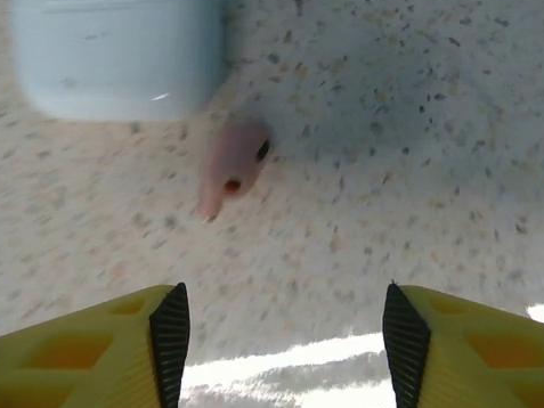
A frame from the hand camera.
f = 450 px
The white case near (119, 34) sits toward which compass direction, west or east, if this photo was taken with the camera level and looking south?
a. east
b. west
a

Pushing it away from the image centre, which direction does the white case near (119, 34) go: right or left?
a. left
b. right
a

